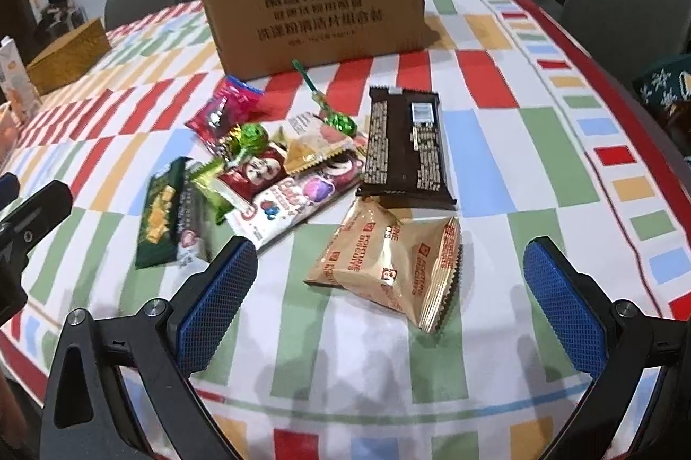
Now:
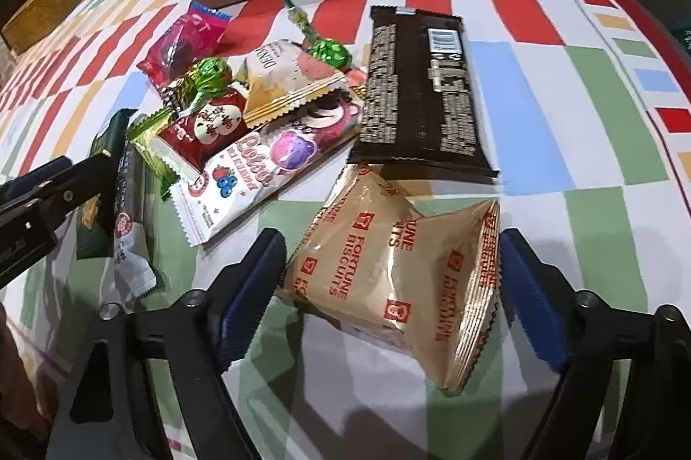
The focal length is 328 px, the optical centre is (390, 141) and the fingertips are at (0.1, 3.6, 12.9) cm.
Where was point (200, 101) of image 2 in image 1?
[245, 155]
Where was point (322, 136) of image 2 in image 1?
[338, 181]
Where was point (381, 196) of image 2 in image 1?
[379, 213]
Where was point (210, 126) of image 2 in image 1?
[259, 172]
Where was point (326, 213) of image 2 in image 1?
[342, 226]
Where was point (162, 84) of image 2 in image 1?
[209, 140]
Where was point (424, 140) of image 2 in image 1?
[405, 180]
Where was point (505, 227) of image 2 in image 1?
[463, 236]
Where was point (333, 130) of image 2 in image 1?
[345, 177]
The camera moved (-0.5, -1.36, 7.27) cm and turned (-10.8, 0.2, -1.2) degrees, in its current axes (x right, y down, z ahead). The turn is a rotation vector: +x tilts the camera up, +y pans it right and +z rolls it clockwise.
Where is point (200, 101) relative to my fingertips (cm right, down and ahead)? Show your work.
Same point in image 1: (245, 155)
Lens distortion: too large to triangulate
Depth by eye ≈ 16.9 cm
Right of the camera ≈ -11.2 cm
Down from the camera ≈ -2.4 cm
Offset = (right, down, depth) - fingertips = (-11.2, -2.4, 16.9) - (0.1, 3.6, 12.9) = (-11.3, -6.0, 4.0) cm
Would the fingertips close on that exact spot? no
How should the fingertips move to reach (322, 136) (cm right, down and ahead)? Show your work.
Same point in image 1: (338, 181)
Lens distortion: small
With the camera's turn undone = (338, 181) rotated by (10.8, -0.2, 1.2) degrees = (337, 118)
Parallax in y = 118 - 136 = -18 px
Pixels from centre = 118 - 141 = -23 px
Depth = (focal length · move down - pixels from centre · move ahead) / parallax = (328 · (-1.36) - (-23) · 7.27) / (-18) = (-446.08 - (-167.21)) / (-18) = -278.87 / (-18) = 15.5 cm
Right of the camera = (x - centre x) · depth / focal length = (322 - 390) · 15.5 / 328 = -3.2 cm
Down from the camera = (y - centre y) · depth / focal length = (136 - 141) · 15.5 / 328 = -0.2 cm
Offset = (right, down, depth) - fingertips = (-3.2, -0.2, 15.5) - (0.1, 3.6, 12.9) = (-3.3, -3.8, 2.6) cm
Would the fingertips close on that exact spot? no
